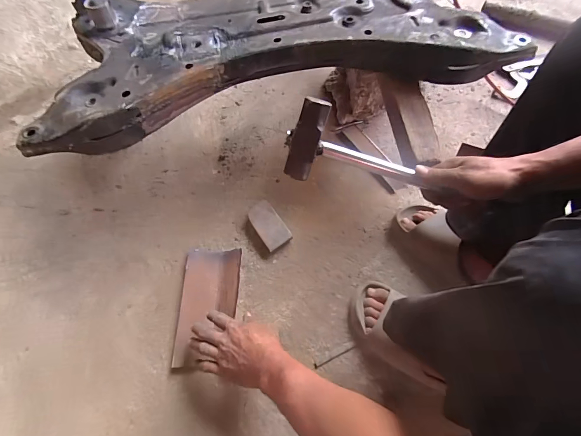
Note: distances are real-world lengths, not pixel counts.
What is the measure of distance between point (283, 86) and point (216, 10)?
27.4 centimetres

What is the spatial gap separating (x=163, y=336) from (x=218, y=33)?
0.561 metres

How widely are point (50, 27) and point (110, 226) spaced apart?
638 millimetres

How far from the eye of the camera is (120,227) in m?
0.705

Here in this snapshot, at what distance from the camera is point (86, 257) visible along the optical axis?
0.677 m

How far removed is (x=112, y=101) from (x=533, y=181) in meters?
0.610

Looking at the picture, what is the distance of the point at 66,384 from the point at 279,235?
44.4 cm

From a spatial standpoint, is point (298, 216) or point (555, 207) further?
point (298, 216)

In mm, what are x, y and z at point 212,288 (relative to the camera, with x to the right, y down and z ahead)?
(-150, 136, 637)

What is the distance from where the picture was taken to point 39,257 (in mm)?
676

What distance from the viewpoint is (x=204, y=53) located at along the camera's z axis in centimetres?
57.8

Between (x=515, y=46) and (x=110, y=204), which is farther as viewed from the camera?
(x=110, y=204)

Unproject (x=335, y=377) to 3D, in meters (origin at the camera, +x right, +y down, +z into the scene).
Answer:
(0.079, 0.280, 0.571)

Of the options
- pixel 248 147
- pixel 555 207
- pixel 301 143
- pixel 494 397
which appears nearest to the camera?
pixel 494 397

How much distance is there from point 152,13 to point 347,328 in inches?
28.20

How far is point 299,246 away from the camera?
686mm

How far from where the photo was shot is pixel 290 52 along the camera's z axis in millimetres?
585

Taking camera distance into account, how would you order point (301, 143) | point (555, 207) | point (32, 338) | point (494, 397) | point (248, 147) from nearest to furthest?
point (494, 397)
point (301, 143)
point (555, 207)
point (32, 338)
point (248, 147)

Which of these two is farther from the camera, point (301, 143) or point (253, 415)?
point (253, 415)

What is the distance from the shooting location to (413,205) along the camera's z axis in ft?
2.323

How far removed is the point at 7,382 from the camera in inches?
22.28

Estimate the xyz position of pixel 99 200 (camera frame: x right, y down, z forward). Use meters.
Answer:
(-0.424, -0.040, 0.743)

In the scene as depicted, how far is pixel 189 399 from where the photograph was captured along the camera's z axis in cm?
56.3
